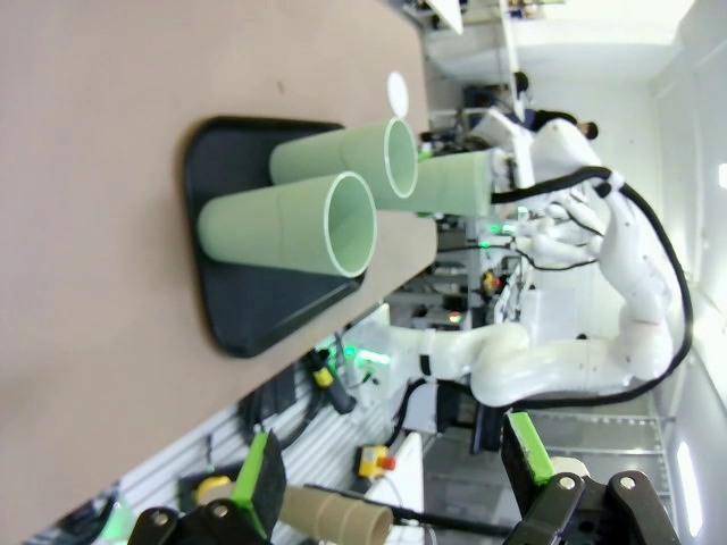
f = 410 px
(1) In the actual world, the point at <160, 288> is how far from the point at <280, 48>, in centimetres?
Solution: 33.8
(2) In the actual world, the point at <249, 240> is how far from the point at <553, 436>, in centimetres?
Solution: 443.2
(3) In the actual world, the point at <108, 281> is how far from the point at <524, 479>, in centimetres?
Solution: 33.0
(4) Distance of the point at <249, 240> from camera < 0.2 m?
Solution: No
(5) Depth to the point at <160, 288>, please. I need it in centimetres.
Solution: 35.1
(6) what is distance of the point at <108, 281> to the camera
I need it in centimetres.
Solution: 30.1
